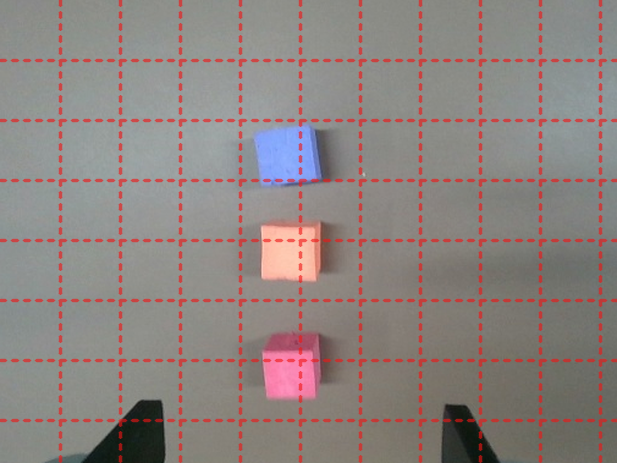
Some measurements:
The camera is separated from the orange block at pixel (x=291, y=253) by 529 mm.
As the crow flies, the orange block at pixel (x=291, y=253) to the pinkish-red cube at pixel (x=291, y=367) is 134 mm.
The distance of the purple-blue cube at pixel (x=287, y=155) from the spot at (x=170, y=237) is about 196 mm.
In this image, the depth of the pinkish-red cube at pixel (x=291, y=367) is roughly 545 mm.
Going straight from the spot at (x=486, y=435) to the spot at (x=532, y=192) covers 315 mm.
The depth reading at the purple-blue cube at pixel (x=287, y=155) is 510 mm.
